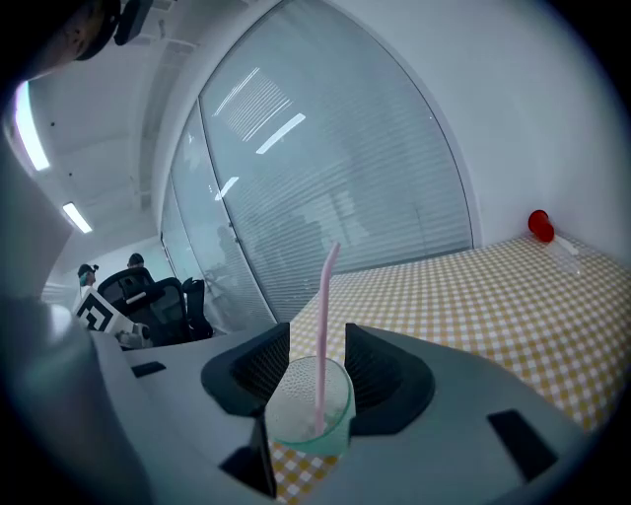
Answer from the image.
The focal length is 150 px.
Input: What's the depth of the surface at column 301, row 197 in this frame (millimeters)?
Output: approximately 570mm
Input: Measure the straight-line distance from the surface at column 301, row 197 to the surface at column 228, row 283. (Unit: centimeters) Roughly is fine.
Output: approximately 104cm
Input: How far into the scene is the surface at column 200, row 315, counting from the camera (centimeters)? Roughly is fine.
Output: approximately 136cm
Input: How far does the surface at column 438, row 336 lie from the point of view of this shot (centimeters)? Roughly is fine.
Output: approximately 16cm
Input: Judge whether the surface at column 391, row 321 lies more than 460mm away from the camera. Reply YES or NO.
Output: NO
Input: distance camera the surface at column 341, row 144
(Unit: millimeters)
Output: approximately 428mm
